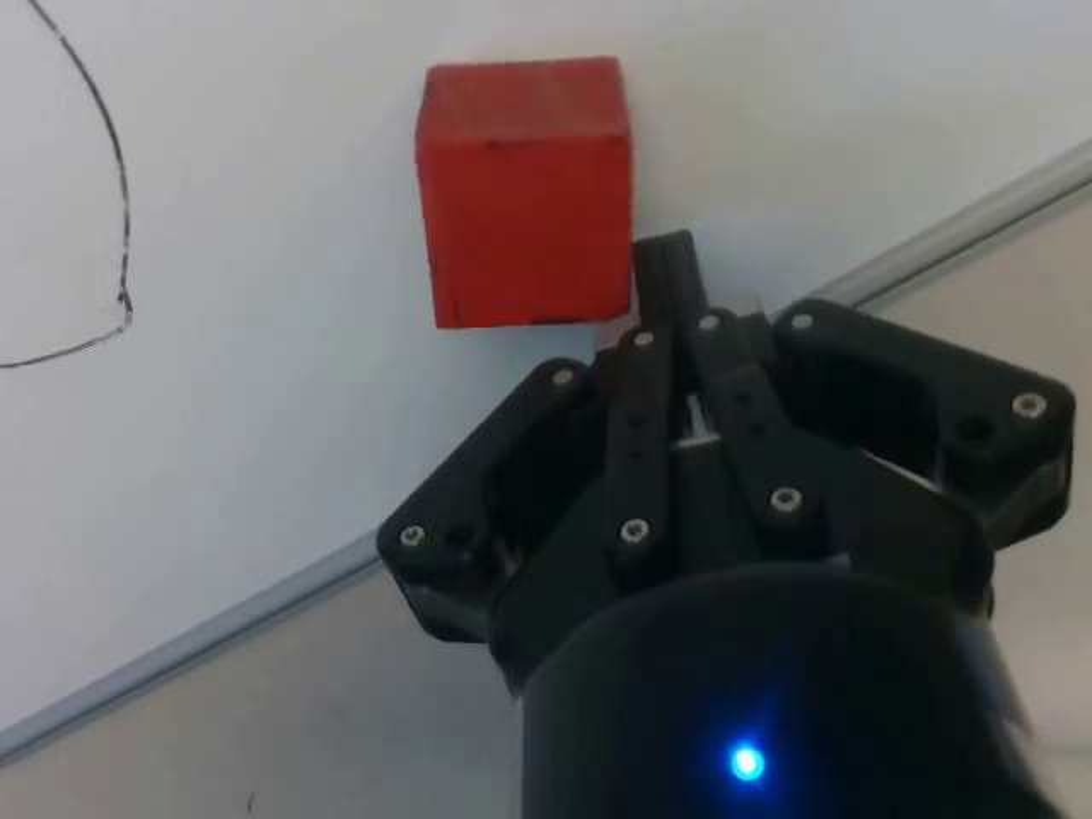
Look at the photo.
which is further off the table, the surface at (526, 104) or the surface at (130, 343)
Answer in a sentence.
It's the surface at (526, 104).
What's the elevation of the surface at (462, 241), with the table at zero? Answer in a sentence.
Its height is 5.5 centimeters.
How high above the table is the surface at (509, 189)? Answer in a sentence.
It's 5.5 centimeters up.
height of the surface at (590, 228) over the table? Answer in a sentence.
It's 5.6 centimeters up.
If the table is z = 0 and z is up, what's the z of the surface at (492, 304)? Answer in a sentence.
Its height is 5.7 centimeters.
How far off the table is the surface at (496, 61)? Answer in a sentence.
Its height is 0.0 centimeters.
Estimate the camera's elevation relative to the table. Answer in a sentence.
It's 26.5 centimeters up.
